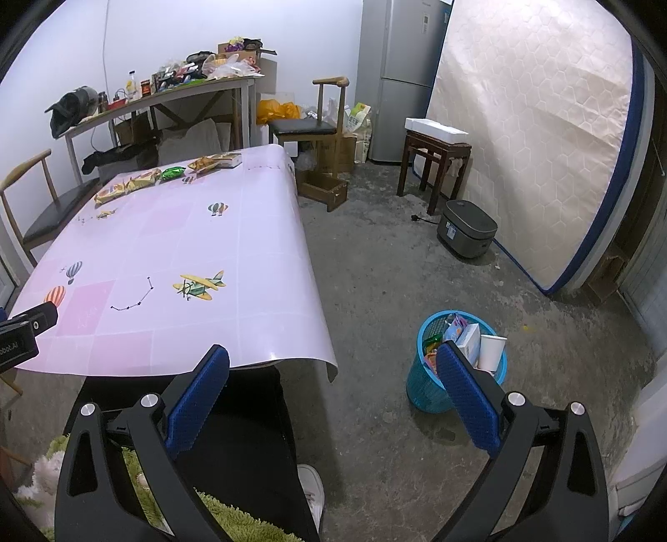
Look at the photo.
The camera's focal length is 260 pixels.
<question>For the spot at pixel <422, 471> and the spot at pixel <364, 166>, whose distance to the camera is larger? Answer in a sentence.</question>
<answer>Seen from the camera, of the spot at pixel <422, 471> and the spot at pixel <364, 166> the further one is the spot at pixel <364, 166>.</answer>
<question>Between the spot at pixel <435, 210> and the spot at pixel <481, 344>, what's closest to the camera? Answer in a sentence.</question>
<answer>Comparing how far the spot at pixel <435, 210> and the spot at pixel <481, 344> are from the camera, the nearer is the spot at pixel <481, 344>.</answer>
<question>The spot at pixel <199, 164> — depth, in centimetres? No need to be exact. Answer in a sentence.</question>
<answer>The spot at pixel <199, 164> lies at roughly 53 centimeters from the camera.</answer>
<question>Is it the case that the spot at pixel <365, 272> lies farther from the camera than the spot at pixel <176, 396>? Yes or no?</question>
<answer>yes</answer>
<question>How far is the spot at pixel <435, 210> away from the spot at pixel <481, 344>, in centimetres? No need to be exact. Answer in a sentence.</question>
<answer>The spot at pixel <435, 210> and the spot at pixel <481, 344> sit about 111 centimeters from each other.</answer>
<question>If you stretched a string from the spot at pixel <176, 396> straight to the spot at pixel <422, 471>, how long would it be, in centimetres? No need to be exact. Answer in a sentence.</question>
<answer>The distance from the spot at pixel <176, 396> to the spot at pixel <422, 471> is 69 centimeters.</answer>
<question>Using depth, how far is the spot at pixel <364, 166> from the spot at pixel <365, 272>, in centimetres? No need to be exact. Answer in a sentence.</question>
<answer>The distance separating the spot at pixel <364, 166> and the spot at pixel <365, 272> is roughly 125 centimeters.</answer>
